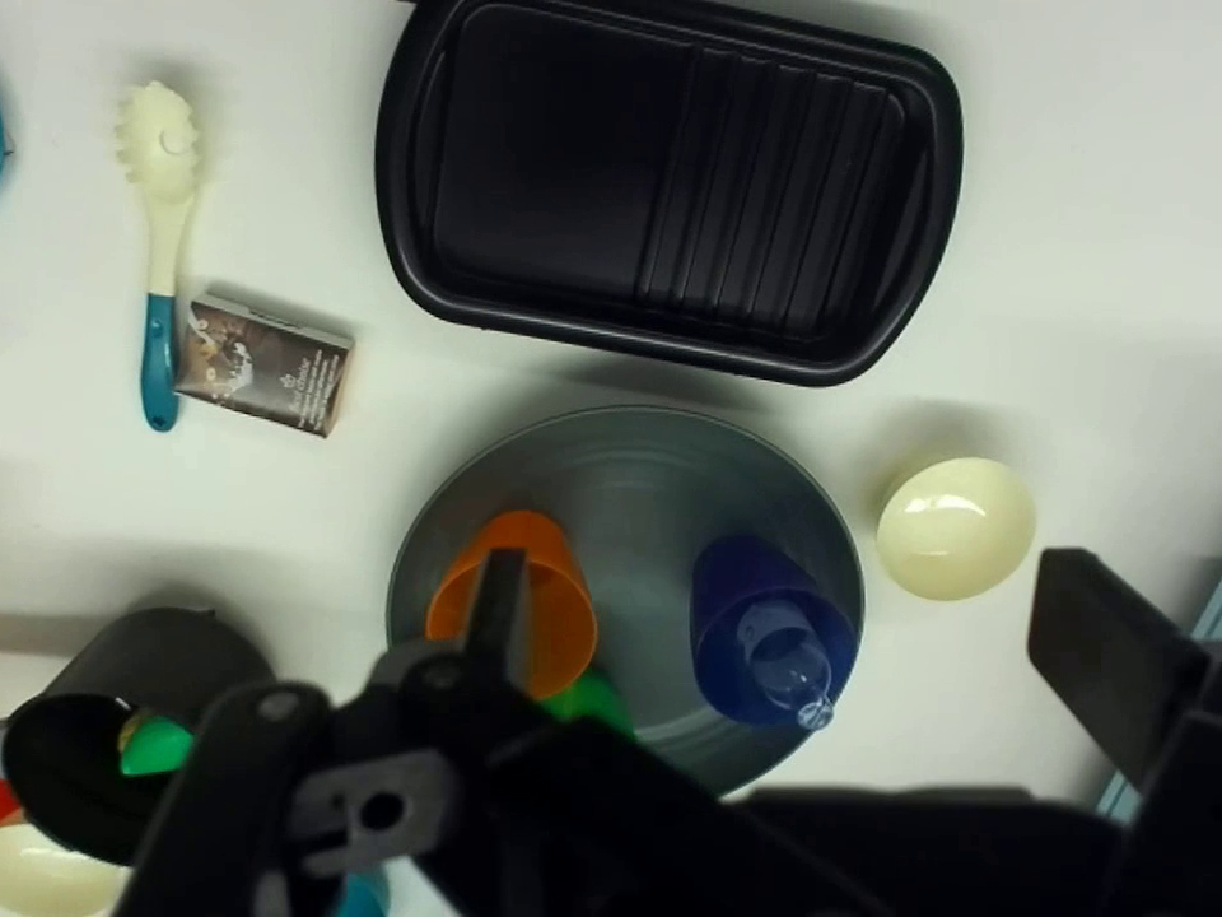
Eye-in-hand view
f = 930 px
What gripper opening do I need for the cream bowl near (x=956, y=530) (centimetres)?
Around 8.2 centimetres
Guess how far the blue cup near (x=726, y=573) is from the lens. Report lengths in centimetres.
Around 46.4 centimetres
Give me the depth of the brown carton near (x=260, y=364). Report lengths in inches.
Around 17.4 inches
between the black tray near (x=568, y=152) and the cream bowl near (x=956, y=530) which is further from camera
The cream bowl
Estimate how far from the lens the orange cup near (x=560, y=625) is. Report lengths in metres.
Around 0.452 metres
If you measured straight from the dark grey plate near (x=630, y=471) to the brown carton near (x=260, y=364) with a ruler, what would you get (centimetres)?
Around 19.0 centimetres
